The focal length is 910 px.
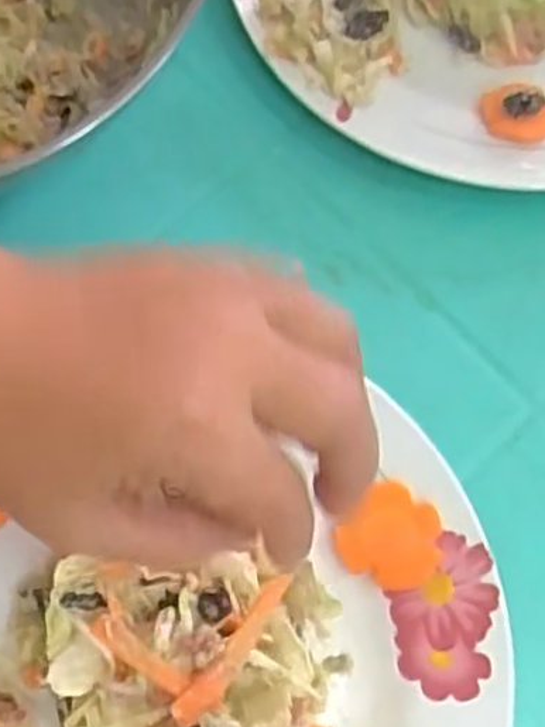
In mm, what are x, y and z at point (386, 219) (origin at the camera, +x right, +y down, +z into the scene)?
(48, -61, 390)

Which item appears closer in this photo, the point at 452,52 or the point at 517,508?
the point at 517,508

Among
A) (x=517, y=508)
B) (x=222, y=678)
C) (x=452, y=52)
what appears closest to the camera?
(x=222, y=678)

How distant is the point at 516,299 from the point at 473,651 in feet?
0.482

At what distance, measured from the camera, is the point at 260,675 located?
29.2cm

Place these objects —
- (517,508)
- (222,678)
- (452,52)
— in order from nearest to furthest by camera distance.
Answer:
(222,678)
(517,508)
(452,52)

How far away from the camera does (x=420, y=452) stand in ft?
1.129

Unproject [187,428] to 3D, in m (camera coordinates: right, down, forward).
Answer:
(-0.019, 0.015, 0.205)

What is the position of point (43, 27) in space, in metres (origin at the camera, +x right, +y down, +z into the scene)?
(-0.100, -0.146, 0.400)

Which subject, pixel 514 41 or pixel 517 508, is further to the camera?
pixel 514 41

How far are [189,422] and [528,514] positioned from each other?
204 mm

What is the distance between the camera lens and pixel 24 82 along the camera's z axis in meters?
0.374

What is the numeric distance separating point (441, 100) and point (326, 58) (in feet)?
0.174

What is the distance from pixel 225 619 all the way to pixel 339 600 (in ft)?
0.206

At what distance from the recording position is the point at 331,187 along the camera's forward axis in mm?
392

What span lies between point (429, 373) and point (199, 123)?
142 millimetres

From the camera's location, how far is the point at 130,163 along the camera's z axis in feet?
1.232

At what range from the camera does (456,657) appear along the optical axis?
1.073 ft

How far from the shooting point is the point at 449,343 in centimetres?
38.7

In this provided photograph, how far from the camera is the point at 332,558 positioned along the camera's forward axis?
34.0 centimetres

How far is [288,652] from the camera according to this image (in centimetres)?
29.7

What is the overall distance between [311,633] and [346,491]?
4.18 inches
